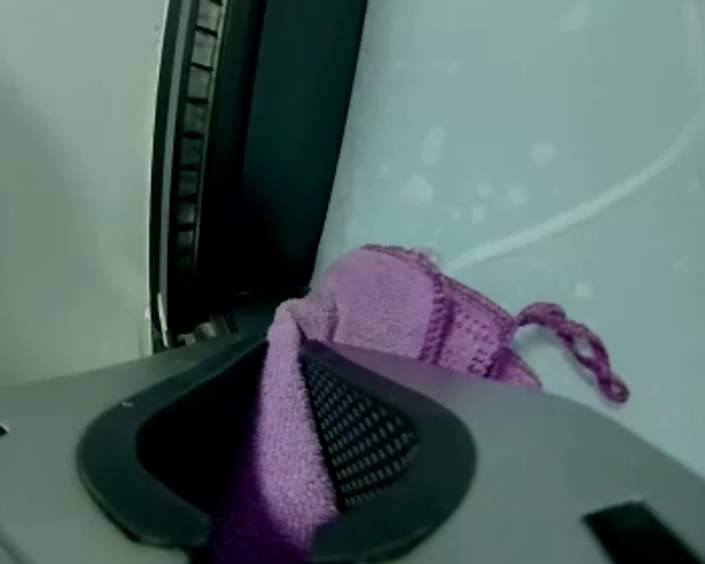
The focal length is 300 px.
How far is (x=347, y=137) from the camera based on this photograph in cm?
14.3

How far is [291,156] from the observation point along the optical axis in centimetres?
13.6

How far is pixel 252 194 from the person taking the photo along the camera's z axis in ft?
0.444

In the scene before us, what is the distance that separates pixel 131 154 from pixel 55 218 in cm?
8.6

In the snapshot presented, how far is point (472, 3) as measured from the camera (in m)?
0.078

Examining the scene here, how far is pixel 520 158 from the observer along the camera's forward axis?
0.278ft

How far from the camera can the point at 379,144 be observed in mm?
128

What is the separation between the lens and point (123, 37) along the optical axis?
11.8cm

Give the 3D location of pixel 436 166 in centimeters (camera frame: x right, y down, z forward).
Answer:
(3.3, -4.2, 10.9)

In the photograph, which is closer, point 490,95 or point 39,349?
point 490,95

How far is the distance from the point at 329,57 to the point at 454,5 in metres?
0.063

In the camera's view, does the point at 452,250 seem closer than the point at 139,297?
Yes

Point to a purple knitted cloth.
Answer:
(407, 309)

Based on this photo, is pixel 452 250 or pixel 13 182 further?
pixel 13 182

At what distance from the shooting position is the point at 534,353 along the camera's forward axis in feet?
0.377

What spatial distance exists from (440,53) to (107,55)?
0.206 meters

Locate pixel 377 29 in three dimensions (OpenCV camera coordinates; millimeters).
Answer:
(17, -117, 112)

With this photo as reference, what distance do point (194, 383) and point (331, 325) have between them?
5.8 cm
